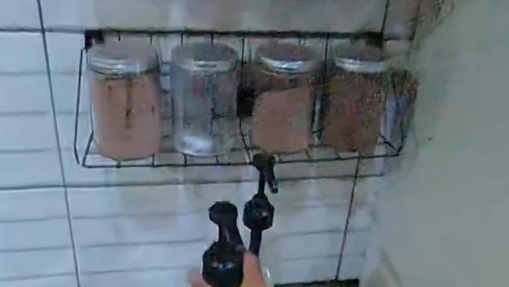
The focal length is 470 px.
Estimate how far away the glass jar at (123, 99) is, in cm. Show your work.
Opposite edges: (122, 39), (132, 160)
True size ≈ 16.2 cm
Apparent size = √((132 - 122)² + (160 - 39)²) = 121 px
Depth = focal length × true size / apparent size = 470 × 16.2 / 121 = 62.9 cm
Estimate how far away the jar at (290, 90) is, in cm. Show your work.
Opposite edges: (289, 41), (276, 153)
True size ≈ 16.4 cm
Apparent size = √((289 - 276)² + (153 - 41)²) = 113 px
Depth = focal length × true size / apparent size = 470 × 16.4 / 113 = 68.2 cm
